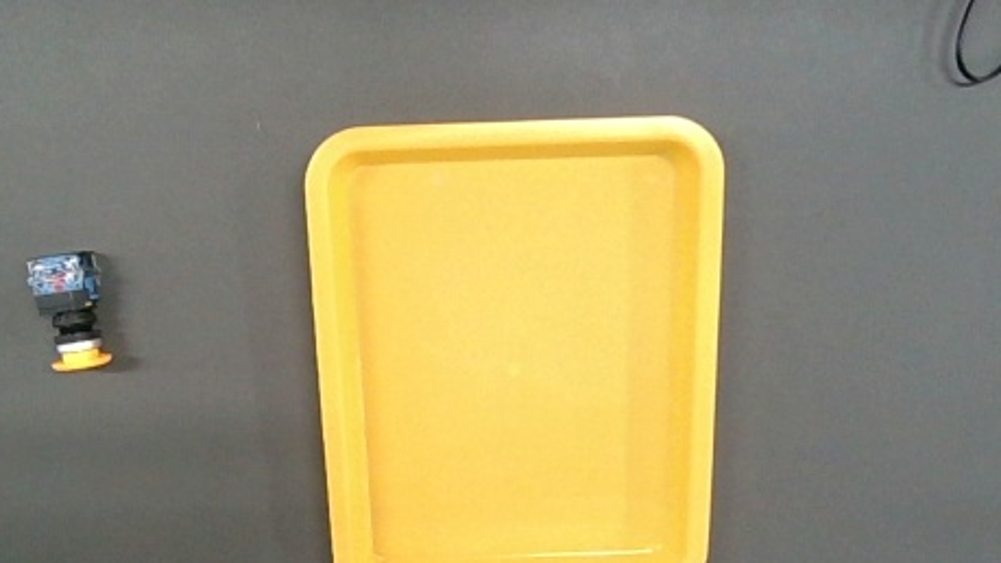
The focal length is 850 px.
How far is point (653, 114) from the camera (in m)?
0.550
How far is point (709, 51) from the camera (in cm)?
53.9
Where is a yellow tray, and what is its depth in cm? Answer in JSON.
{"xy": [520, 273], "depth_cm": 57.4}
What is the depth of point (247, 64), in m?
0.547
